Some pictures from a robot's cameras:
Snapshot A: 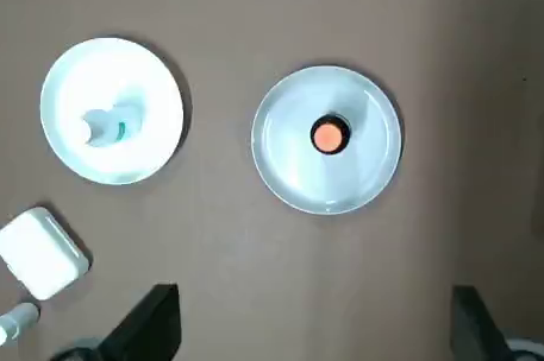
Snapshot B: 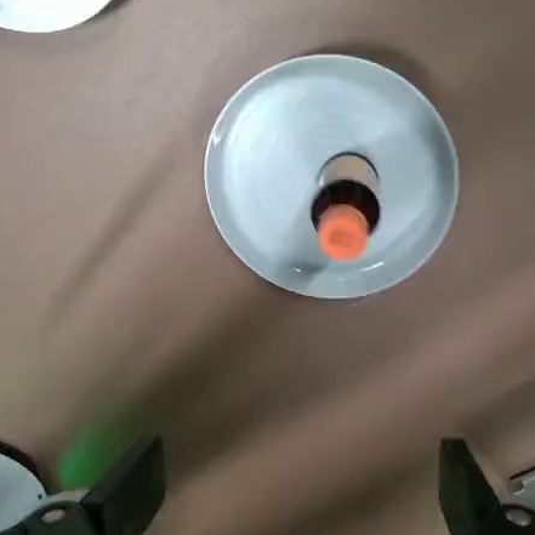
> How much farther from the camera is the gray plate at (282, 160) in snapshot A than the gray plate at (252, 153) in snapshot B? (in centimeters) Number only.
24.7
